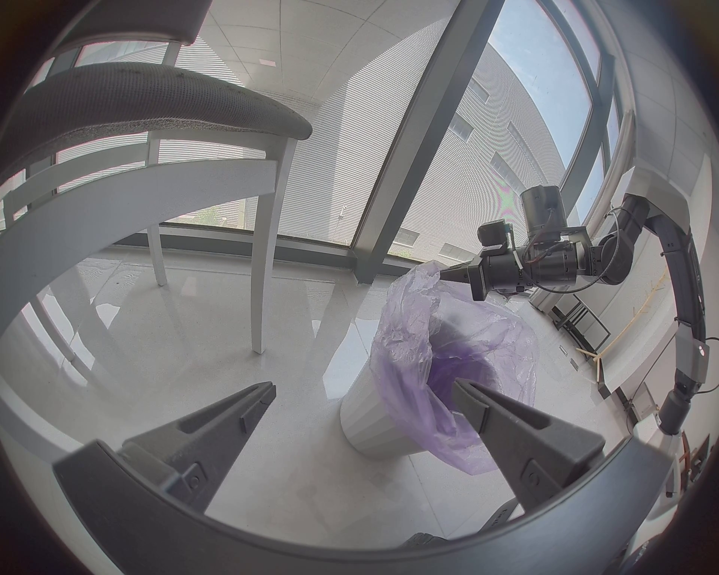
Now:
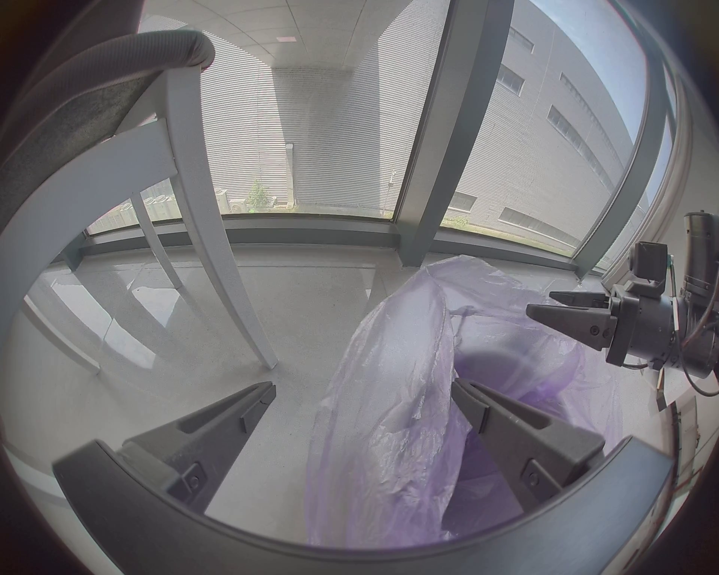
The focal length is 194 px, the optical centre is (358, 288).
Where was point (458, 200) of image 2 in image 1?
[402, 235]
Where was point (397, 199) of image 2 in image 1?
[356, 227]
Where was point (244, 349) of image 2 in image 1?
[234, 338]
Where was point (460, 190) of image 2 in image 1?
[404, 226]
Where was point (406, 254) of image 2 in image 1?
[361, 274]
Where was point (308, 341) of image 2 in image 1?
[289, 333]
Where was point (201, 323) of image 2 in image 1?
[190, 316]
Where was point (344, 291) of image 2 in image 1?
[314, 298]
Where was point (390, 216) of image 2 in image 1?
[346, 242]
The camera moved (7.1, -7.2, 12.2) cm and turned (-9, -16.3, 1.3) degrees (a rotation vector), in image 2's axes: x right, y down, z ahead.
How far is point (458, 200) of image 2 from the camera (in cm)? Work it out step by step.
In image 1: (402, 235)
Lens distortion: too large to triangulate
Estimated depth ≈ 62.1 cm
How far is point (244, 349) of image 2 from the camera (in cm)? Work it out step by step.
In image 1: (234, 338)
Lens distortion: too large to triangulate
Estimated depth ≈ 35.3 cm
